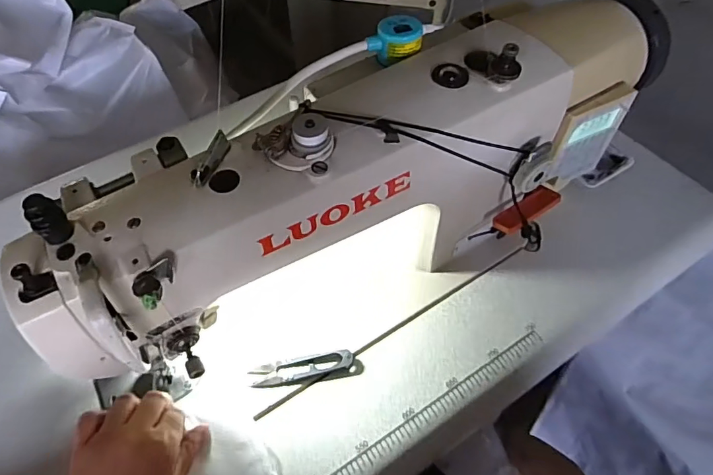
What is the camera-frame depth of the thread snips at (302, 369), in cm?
45.2
